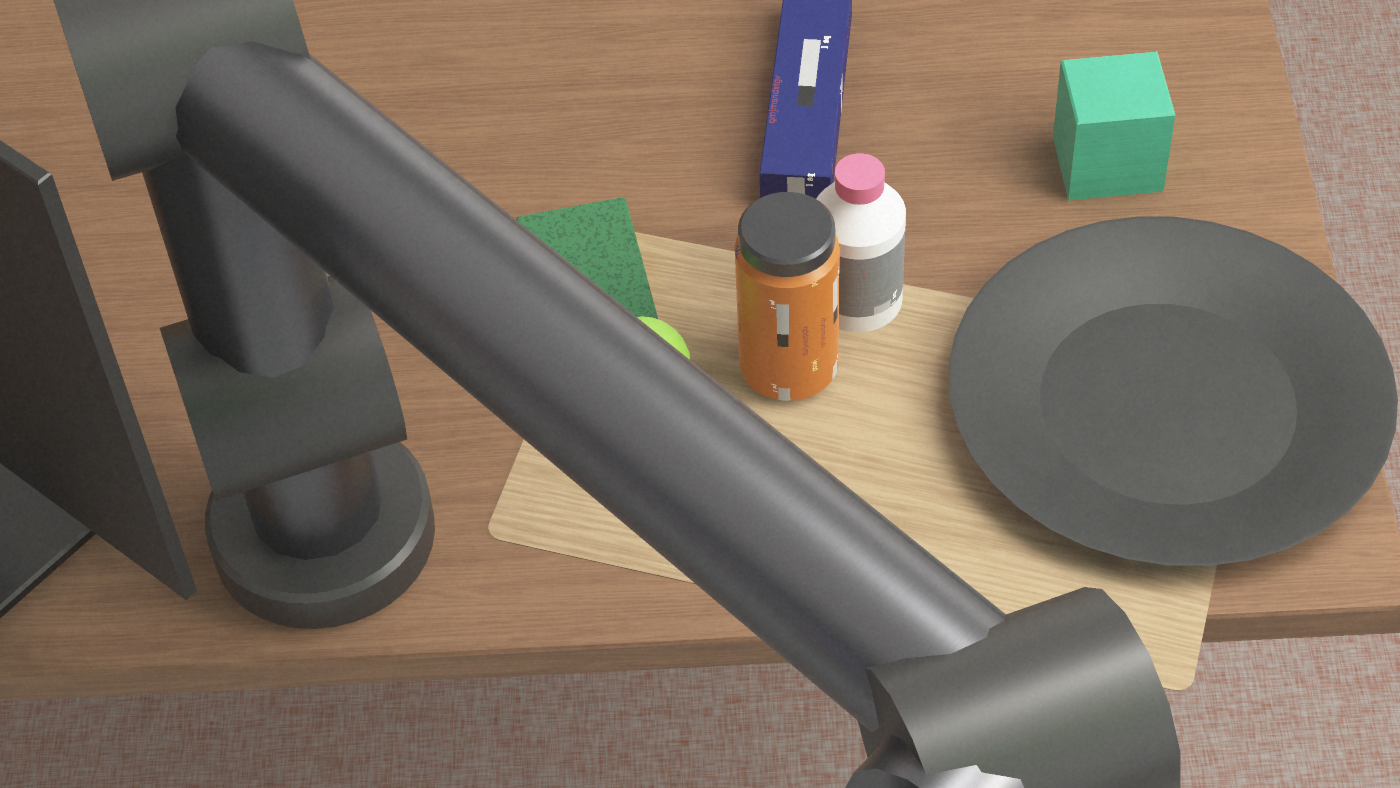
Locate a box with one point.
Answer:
(806, 97)

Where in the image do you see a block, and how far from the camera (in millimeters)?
(1113, 125), 1619 millimeters

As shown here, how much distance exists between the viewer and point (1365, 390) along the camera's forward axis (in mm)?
1545

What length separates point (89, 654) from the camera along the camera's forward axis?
4.871 ft

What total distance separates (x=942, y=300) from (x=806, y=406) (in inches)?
4.77

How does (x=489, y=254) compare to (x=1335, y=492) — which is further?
(x=1335, y=492)

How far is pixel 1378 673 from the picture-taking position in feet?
7.885

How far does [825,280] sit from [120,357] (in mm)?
461

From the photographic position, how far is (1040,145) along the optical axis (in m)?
1.704

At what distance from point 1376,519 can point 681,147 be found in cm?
52.0

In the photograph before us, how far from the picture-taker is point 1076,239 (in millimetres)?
1623

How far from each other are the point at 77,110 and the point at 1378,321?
1459 mm

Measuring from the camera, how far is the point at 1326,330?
157.8 cm

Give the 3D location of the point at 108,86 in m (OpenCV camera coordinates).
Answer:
(-0.286, -0.149, 1.234)

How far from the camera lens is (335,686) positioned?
2438 mm

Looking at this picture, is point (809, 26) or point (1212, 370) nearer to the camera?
point (1212, 370)

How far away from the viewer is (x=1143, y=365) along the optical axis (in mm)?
1580

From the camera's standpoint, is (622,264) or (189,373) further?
(622,264)

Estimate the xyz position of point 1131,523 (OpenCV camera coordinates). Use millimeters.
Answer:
(253, 76, 1499)
